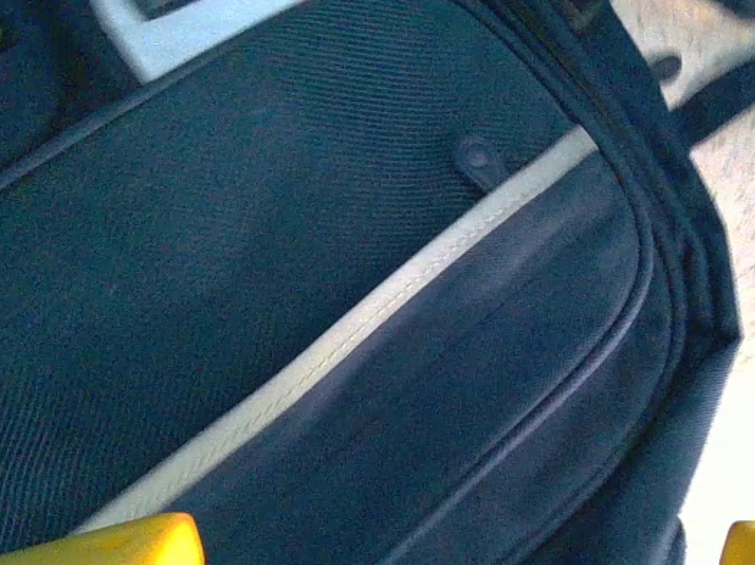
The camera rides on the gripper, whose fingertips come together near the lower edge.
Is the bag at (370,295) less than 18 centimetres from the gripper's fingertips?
Yes
